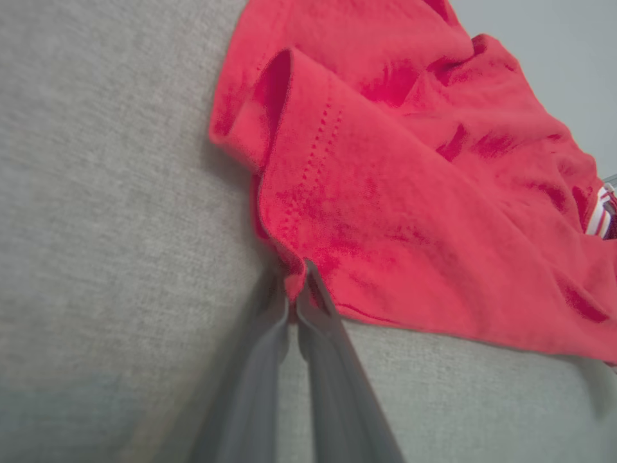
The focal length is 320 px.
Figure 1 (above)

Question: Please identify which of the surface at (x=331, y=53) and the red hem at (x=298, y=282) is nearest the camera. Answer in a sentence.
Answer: Of the surface at (x=331, y=53) and the red hem at (x=298, y=282), the lower depth value goes to the red hem at (x=298, y=282).

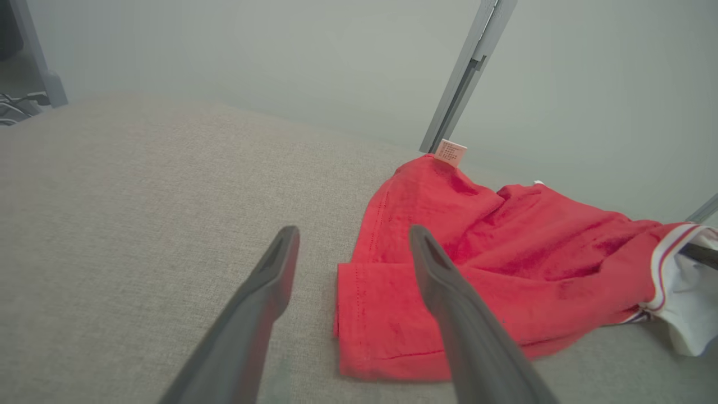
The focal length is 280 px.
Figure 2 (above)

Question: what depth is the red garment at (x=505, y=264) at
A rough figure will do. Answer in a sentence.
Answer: The red garment at (x=505, y=264) is at a depth of 23 centimetres.

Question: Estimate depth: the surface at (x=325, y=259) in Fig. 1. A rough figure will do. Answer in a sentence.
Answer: The surface at (x=325, y=259) in Fig. 1 lies at roughly 10 centimetres from the camera.

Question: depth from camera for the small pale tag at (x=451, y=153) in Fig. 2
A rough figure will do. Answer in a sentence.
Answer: The distance between the lens and the small pale tag at (x=451, y=153) in Fig. 2 is 28 centimetres.

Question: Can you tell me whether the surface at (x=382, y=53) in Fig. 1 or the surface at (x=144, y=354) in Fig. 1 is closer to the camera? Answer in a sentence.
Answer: Depth-wise, of the surface at (x=382, y=53) in Fig. 1 and the surface at (x=144, y=354) in Fig. 1, the nearer is the surface at (x=144, y=354) in Fig. 1.

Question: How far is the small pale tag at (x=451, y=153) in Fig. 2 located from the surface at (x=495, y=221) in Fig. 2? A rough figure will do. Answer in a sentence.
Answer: From the small pale tag at (x=451, y=153) in Fig. 2 to the surface at (x=495, y=221) in Fig. 2 it is 9 centimetres.

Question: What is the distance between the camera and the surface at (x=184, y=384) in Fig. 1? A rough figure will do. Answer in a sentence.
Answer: The distance between the lens and the surface at (x=184, y=384) in Fig. 1 is 7 centimetres.

